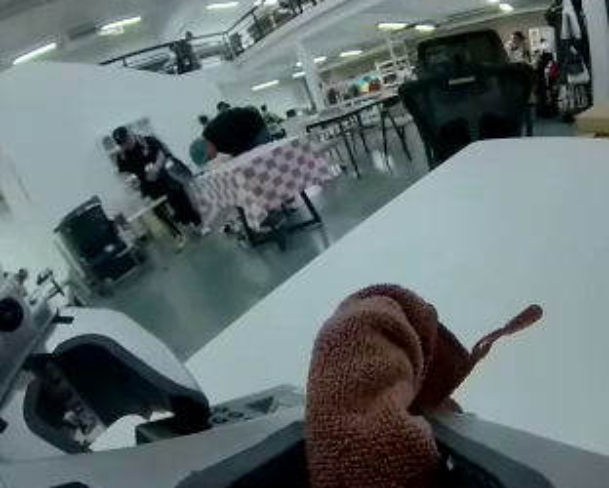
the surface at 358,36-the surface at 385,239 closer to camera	surface at 385,239
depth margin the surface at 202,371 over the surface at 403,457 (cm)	25.8
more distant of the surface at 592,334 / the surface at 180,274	surface at 180,274
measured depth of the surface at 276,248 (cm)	252.9
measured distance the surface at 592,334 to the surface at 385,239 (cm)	29.3
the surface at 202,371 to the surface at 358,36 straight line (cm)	619.5
